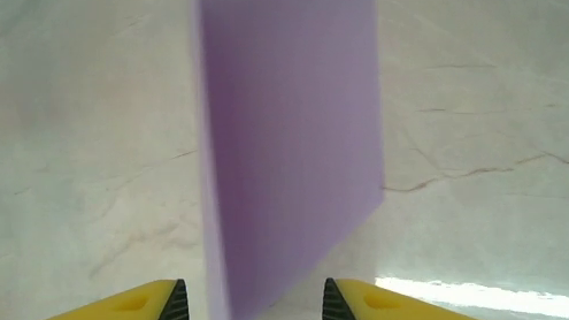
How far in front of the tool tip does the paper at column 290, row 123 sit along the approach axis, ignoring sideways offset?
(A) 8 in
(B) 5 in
B
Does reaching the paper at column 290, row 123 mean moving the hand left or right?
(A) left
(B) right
B
